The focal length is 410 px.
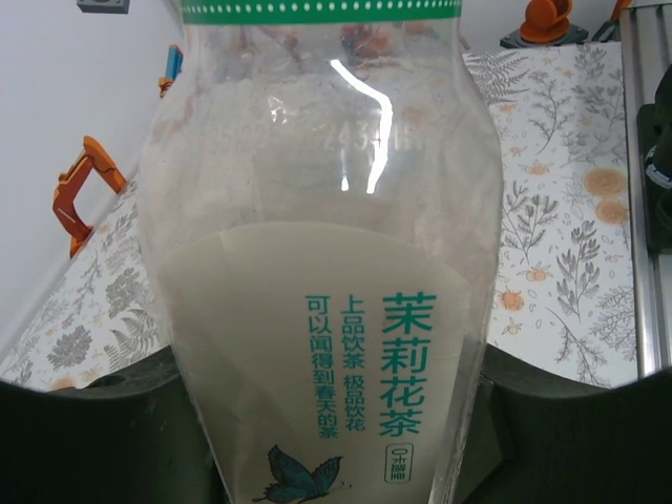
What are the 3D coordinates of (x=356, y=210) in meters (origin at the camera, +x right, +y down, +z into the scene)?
(0.003, -0.006, 0.056)

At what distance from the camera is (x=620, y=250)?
0.39m

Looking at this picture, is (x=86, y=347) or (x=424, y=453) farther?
(x=86, y=347)

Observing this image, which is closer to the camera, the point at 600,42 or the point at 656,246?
the point at 656,246

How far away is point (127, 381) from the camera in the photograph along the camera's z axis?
7.4cm

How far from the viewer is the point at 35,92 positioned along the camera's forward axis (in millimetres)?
580

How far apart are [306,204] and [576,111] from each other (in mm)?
563

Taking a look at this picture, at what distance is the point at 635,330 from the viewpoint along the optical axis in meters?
0.35

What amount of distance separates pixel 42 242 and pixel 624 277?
2.441 feet

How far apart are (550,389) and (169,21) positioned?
3.012 ft

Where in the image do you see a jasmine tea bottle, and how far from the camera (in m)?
(327, 316), 0.060 m

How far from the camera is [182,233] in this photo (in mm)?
63

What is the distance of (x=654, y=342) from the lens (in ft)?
1.11

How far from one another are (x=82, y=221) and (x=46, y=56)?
0.804 feet

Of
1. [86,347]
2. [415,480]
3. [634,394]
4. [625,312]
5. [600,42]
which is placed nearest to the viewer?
[634,394]

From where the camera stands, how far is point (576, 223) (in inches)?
16.44

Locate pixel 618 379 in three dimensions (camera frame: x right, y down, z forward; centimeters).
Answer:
(23.3, 10.3, 33.1)

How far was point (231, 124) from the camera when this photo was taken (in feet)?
0.20
